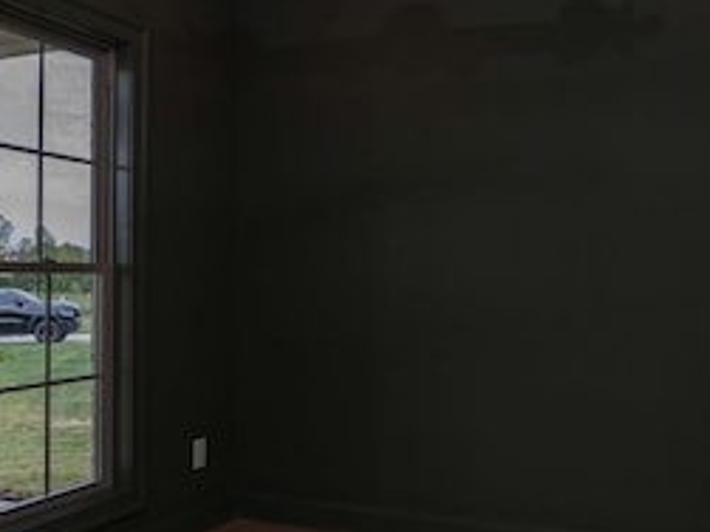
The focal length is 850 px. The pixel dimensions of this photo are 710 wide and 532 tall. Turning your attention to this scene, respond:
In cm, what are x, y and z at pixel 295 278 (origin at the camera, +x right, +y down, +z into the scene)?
(-28, 6, 403)

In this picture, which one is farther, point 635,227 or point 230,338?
point 230,338

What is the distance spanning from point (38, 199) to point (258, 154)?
1.21 metres

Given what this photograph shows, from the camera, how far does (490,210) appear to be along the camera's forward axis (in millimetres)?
3637

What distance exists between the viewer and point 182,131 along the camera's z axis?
3.79 meters

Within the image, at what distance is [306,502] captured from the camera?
3987 millimetres

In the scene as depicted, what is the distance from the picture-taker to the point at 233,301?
4.15 metres

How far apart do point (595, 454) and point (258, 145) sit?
2082mm

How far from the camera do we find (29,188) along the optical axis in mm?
3143

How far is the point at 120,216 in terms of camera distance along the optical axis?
3.50 m

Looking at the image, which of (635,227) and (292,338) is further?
(292,338)

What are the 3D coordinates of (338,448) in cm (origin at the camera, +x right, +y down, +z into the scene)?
(-8, 85, 393)

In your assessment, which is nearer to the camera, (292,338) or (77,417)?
(77,417)

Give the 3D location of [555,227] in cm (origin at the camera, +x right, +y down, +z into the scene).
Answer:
(83, -16, 352)

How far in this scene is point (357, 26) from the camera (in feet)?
12.8

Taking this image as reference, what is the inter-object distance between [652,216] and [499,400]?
985 millimetres

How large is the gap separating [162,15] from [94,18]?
465 millimetres

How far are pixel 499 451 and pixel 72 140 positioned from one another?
7.10ft

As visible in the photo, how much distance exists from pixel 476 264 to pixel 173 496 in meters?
1.66

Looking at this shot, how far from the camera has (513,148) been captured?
360cm

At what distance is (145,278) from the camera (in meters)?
3.54
